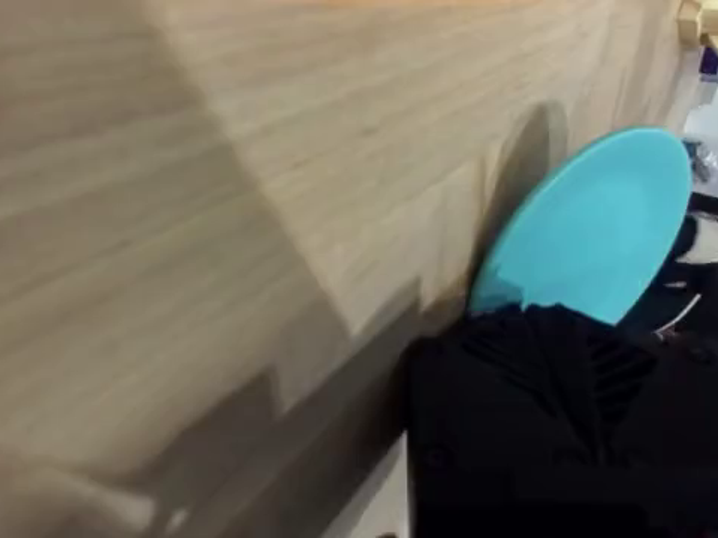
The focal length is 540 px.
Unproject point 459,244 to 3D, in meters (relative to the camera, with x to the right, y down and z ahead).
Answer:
(0.031, -0.008, 0.166)

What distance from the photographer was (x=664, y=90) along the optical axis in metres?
0.510

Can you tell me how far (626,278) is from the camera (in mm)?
215

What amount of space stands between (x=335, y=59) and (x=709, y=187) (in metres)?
2.530

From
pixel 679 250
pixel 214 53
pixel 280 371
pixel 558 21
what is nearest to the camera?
pixel 214 53

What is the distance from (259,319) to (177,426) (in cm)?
2.0

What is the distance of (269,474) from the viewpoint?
11.0cm

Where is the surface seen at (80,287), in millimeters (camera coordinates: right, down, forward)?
(-31, 2, 63)

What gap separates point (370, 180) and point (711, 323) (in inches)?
91.21

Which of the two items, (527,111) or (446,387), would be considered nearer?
(446,387)

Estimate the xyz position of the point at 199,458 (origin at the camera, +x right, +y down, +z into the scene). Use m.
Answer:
(-0.026, 0.031, 0.090)

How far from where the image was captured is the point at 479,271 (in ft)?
0.606

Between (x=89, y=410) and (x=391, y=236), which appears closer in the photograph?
(x=89, y=410)

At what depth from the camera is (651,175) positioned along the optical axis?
0.631 ft

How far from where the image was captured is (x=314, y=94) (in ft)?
0.281

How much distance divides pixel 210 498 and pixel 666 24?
0.444 meters

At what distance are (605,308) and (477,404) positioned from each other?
0.368 ft

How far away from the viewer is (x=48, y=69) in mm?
53

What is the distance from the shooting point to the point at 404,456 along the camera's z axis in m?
0.179

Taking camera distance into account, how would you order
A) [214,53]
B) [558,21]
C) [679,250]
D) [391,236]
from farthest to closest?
[679,250] > [558,21] > [391,236] > [214,53]

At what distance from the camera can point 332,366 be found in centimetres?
11.8

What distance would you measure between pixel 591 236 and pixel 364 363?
0.375ft

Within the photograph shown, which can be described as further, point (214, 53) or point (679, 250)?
point (679, 250)
